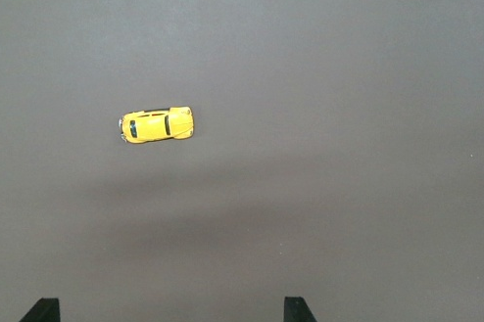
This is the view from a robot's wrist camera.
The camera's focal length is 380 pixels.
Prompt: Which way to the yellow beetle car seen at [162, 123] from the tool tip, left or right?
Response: Left.

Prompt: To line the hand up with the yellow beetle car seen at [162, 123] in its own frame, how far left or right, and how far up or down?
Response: Left: 4.1 cm, then up: 8.0 cm.

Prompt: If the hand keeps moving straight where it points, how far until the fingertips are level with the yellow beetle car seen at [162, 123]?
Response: Roughly 40.1 cm.

